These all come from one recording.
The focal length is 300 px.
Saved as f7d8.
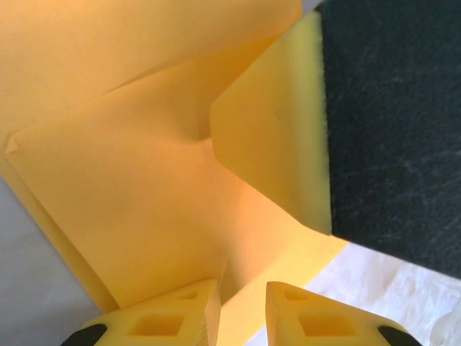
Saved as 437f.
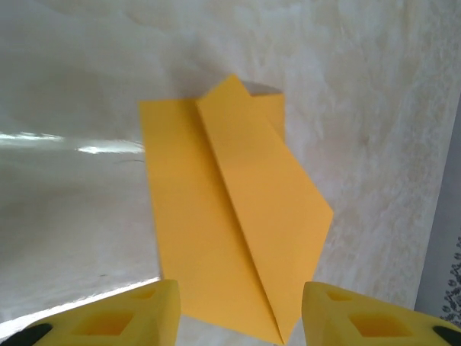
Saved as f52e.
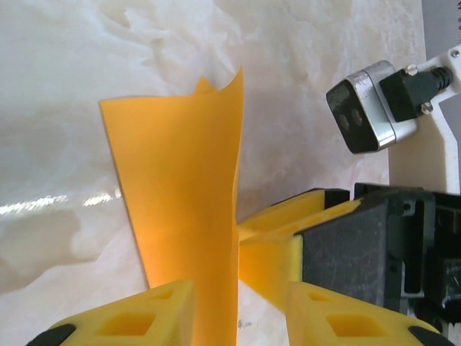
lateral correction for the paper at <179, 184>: left
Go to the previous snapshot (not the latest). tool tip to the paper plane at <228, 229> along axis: 7.1 cm
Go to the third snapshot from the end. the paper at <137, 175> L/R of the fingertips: left
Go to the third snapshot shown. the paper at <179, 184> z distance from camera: 15.8 cm
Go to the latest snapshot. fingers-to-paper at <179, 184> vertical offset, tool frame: up by 0.3 cm
